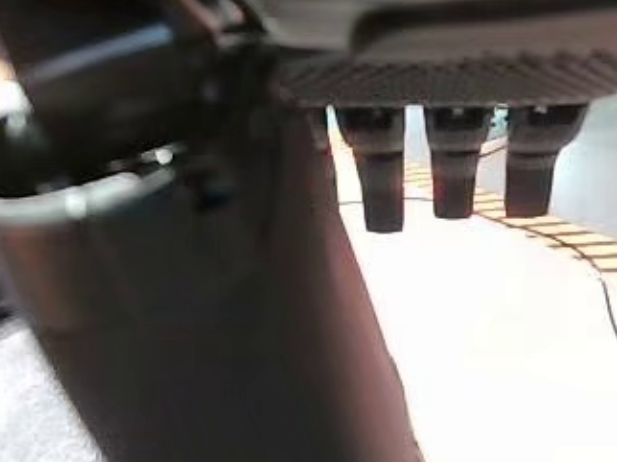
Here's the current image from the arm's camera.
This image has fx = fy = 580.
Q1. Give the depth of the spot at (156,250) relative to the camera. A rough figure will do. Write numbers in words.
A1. six centimetres

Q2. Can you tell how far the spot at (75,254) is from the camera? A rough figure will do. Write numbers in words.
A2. five centimetres

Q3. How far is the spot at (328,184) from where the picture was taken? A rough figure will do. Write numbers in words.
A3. six centimetres

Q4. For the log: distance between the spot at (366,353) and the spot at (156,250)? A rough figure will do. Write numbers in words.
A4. three centimetres

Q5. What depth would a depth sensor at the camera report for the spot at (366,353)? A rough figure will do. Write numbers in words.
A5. seven centimetres

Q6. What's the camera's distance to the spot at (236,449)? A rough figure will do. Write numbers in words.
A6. six centimetres

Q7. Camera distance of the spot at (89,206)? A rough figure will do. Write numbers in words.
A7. five centimetres

